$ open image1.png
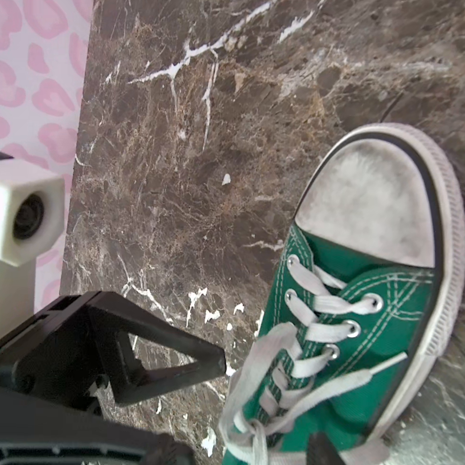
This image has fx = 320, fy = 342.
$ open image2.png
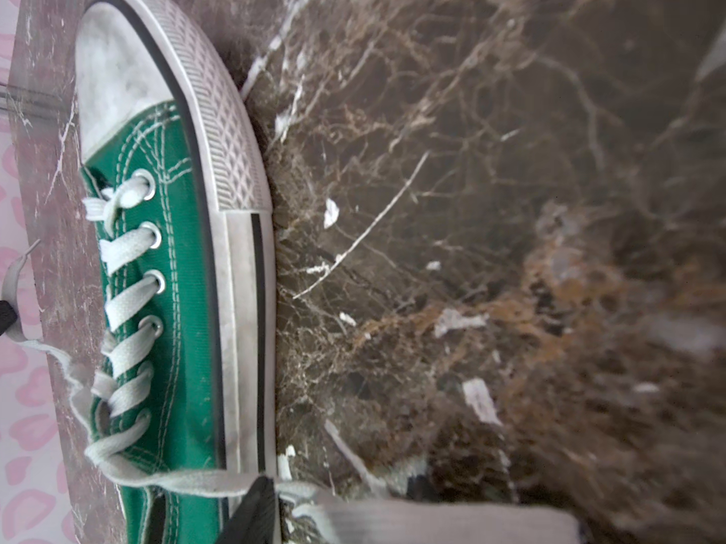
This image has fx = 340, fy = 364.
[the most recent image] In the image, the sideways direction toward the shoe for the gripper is left.
